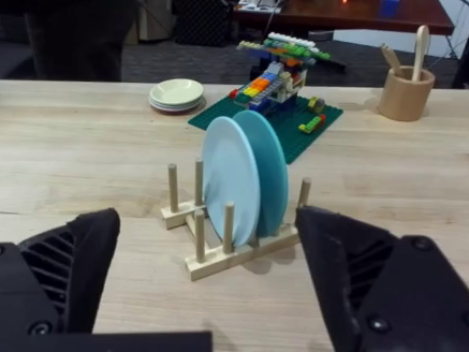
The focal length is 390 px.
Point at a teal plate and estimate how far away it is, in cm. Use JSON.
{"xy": [275, 173], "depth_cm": 30.3}
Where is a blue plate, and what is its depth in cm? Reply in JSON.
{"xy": [228, 177], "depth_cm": 34.7}
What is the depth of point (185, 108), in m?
0.564
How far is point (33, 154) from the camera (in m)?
0.497
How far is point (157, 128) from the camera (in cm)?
54.0
